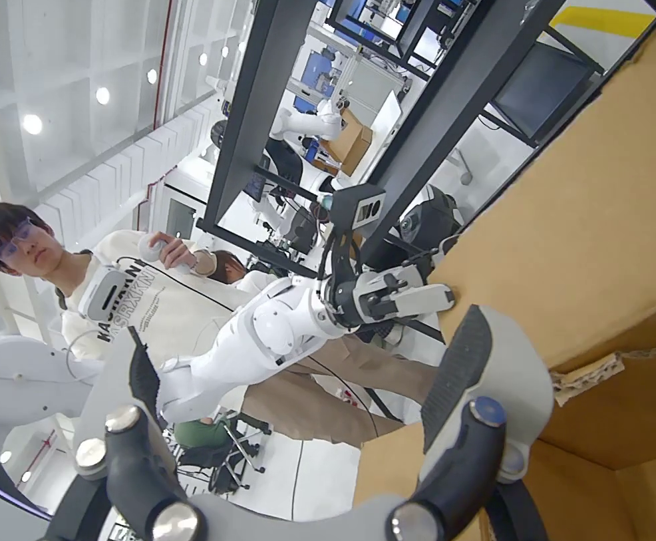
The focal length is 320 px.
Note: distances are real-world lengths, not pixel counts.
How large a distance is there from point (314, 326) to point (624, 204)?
30.2cm

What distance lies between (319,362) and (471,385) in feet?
2.570

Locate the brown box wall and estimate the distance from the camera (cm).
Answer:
(627, 209), 15.9 cm

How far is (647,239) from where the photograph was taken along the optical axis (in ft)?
0.488

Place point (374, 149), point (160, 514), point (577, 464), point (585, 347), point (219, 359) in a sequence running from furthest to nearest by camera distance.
1. point (374, 149)
2. point (219, 359)
3. point (577, 464)
4. point (585, 347)
5. point (160, 514)

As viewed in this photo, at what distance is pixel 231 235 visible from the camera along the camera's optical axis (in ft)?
2.242

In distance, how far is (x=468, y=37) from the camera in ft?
2.081

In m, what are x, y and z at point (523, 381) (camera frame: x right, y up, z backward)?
(0.047, -0.027, -0.077)

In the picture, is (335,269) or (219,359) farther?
(219,359)

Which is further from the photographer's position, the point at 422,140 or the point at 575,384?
the point at 422,140

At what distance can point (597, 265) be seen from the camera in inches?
6.59

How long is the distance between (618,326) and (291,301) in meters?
0.315

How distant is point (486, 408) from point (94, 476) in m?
0.089

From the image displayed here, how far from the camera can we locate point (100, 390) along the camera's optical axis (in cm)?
8.4

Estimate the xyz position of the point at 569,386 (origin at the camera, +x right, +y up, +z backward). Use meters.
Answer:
(0.129, -0.062, -0.169)

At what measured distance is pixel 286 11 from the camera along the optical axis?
1.567 ft

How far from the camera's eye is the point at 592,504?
0.199 m

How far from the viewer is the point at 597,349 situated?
16.0 cm
